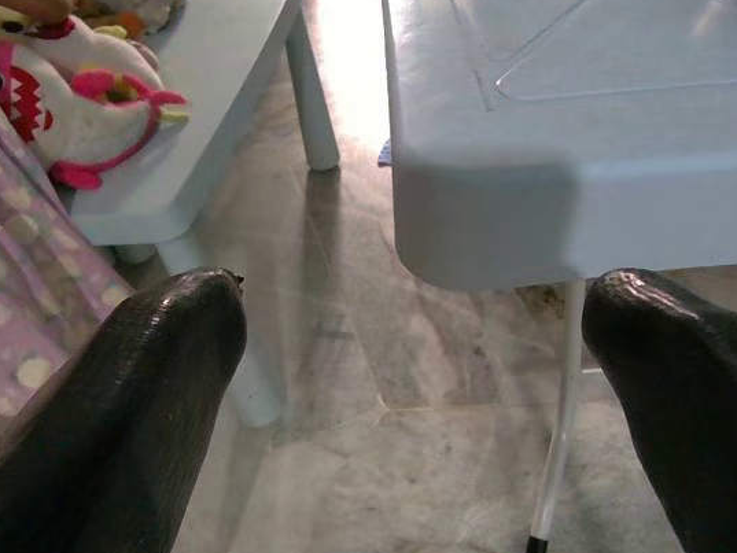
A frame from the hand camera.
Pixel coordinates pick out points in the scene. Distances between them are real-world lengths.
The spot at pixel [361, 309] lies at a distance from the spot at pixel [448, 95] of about 0.85 m.
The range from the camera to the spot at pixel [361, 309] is 1.02 m.
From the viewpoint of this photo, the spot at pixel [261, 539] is 0.78 m away.
